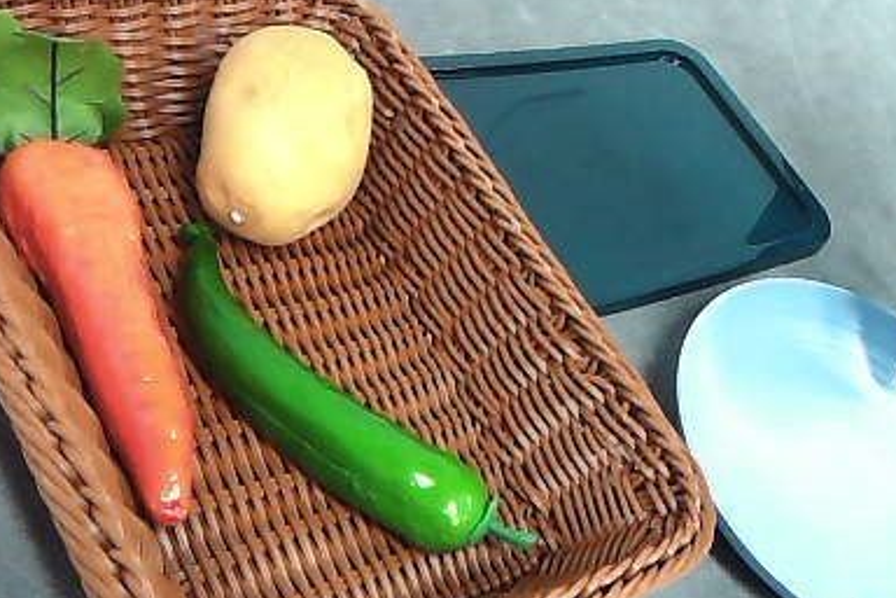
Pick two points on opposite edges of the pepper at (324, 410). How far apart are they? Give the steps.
Physical size ~ 13.8 cm
Edge pixels: (181, 280), (471, 544)
Size in pixels = sqrt((471 - 181)**2 + (544 - 280)**2) = 392 px
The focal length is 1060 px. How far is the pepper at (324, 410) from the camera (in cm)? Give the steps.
Distance from the camera = focal length * physical size / size in pixels = 1060 * 13.8 / 392 = 37.3 cm
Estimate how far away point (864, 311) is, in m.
0.55
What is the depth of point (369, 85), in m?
0.42
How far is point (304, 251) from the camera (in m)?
0.42
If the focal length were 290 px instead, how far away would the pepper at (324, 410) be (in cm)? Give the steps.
Distance from the camera = focal length * physical size / size in pixels = 290 * 13.8 / 392 = 10.2 cm
